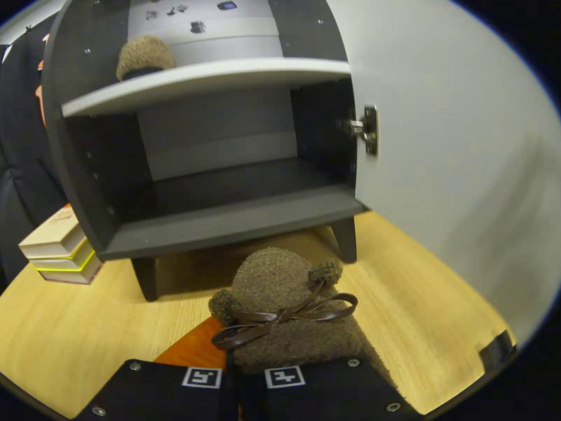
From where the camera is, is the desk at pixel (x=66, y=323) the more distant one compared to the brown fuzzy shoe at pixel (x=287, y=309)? Yes.
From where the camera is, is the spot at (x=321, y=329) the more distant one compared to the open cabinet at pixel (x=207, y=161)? No.
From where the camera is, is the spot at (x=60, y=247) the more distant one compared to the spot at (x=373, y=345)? Yes.
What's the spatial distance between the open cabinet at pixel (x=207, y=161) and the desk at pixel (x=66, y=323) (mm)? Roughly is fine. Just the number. 448
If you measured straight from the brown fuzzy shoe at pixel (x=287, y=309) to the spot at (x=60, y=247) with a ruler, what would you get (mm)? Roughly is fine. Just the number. 380
